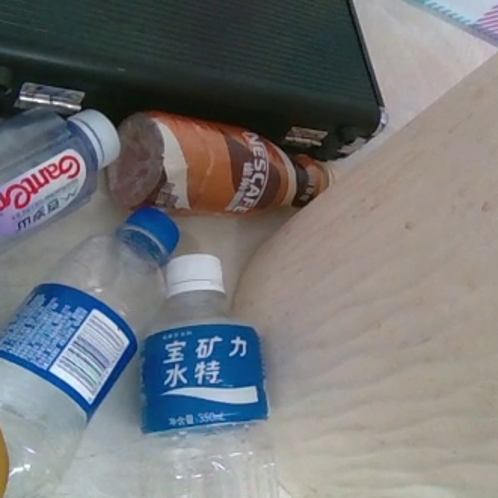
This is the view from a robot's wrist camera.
**Question:** To move the white cap located at column 94, row 122 away from the middle of the image, do I slide it left or right?
**Answer:** Left.

**Question:** For 'the gripper does not have the blue Pocari Sweat label located at column 67, row 337 on its ___ side' to be accurate in the camera view, which word goes in the blank, left or right?
**Answer:** Right.

**Question:** To drag the white cap located at column 94, row 122 toward the middle of the image, which side of it do you hold, right or left?
**Answer:** Right.

**Question:** Taking the top-left corner as the origin, which would have the minimum y pixel coordinate, the white cap located at column 94, row 122 or the blue Pocari Sweat label located at column 67, row 337?
**Answer:** The white cap.

**Question:** Suppose someone pokes the blue Pocari Sweat label located at column 67, row 337 so it slides right in the picture; does it go toward the centre or away from the centre of the frame?
**Answer:** Toward the centre.

